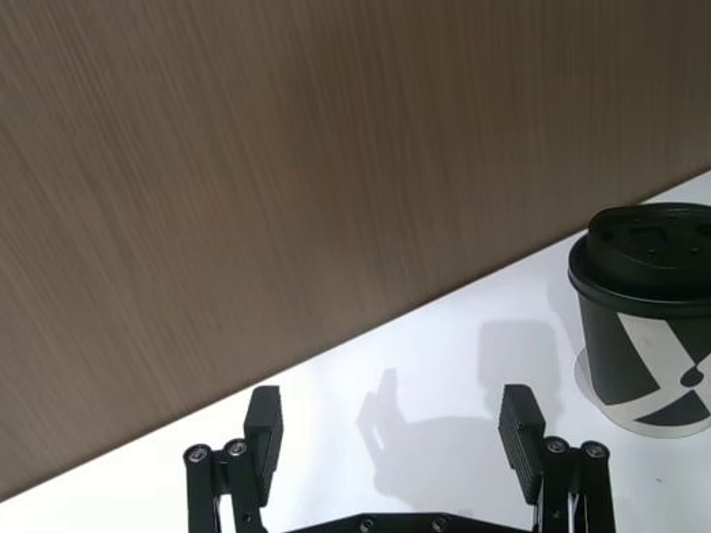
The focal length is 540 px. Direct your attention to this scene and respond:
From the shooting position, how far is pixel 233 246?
0.359 metres

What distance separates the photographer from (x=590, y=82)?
44.3cm

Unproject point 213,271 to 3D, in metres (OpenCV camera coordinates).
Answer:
(-0.094, 0.004, 0.359)

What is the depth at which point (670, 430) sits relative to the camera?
25.4cm

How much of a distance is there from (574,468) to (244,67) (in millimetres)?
281

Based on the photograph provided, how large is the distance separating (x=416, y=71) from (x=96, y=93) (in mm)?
201

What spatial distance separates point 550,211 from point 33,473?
447 millimetres

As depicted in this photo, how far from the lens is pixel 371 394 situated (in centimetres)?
33.3

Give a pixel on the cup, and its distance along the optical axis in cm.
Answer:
(672, 318), 22.1 cm

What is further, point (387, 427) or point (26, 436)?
point (26, 436)

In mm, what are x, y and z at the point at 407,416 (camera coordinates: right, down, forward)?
(31, 89, 313)

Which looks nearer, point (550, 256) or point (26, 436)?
point (26, 436)

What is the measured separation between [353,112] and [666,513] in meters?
0.287

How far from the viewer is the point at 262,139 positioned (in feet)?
1.126

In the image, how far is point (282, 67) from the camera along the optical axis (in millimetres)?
334

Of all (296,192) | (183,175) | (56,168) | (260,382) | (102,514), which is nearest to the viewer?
(102,514)

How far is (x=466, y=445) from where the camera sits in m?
0.273

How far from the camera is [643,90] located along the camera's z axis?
47.2 cm
